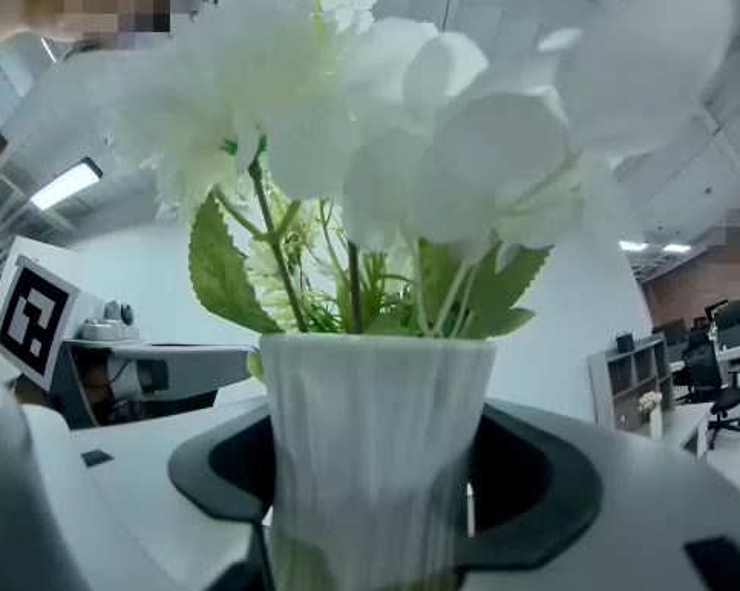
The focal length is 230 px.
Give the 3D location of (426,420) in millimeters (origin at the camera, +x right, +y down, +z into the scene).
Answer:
(19, 44, 74)

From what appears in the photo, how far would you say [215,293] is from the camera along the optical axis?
0.096m

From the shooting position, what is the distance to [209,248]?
0.286ft

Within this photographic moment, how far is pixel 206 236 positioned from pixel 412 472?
124mm

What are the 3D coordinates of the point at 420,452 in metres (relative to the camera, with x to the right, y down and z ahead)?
(0.018, 0.058, 0.075)

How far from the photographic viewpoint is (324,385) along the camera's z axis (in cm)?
7.1

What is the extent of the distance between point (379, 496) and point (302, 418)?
41 mm

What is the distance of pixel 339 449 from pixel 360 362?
0.110ft

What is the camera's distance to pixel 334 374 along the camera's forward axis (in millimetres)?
70

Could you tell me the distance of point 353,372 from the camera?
70mm

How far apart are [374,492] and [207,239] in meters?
0.119

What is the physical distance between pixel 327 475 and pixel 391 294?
0.240 feet

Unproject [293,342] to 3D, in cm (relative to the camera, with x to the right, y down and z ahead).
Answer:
(-2.4, 1.5, 7.1)

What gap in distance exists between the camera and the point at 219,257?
0.089 m

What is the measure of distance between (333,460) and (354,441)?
0.44 inches

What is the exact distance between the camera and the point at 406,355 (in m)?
0.069

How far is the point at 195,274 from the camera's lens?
9.2 centimetres

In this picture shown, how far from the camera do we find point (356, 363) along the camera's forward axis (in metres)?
0.069
